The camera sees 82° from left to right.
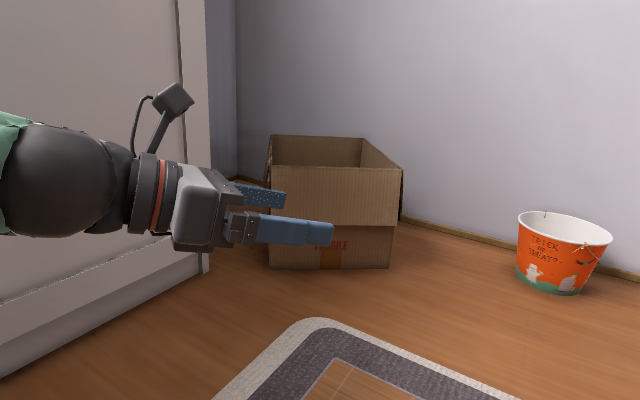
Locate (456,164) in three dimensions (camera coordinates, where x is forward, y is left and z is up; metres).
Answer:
(1.023, -0.378, 0.098)

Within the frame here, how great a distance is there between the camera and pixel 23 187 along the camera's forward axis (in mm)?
244

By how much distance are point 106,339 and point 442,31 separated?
3.286 ft

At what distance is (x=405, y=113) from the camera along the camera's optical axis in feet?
3.476

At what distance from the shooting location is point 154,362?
21.88 inches

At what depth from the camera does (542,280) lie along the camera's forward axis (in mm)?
803

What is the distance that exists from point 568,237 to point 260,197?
2.657 feet

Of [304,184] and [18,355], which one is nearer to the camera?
[18,355]

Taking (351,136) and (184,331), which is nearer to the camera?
(184,331)

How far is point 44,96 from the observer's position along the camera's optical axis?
462 millimetres

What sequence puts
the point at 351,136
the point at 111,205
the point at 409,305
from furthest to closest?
the point at 351,136
the point at 409,305
the point at 111,205

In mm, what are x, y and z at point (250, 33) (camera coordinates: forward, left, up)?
(1262, 238, 569)

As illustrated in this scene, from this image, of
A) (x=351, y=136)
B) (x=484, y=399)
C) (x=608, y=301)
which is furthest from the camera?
(x=351, y=136)

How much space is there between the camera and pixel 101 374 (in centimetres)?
52.9

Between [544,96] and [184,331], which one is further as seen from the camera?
[544,96]

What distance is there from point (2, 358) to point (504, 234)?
1070mm

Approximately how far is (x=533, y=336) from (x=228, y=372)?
53.4cm

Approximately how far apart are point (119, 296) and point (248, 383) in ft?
0.951

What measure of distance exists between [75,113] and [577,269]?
94.0 cm

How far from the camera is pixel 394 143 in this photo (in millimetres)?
1099

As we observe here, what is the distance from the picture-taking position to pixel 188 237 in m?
0.287

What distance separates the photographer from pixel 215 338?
0.612 m

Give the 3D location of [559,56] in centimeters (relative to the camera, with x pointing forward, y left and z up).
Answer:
(84.4, -54.8, 32.8)
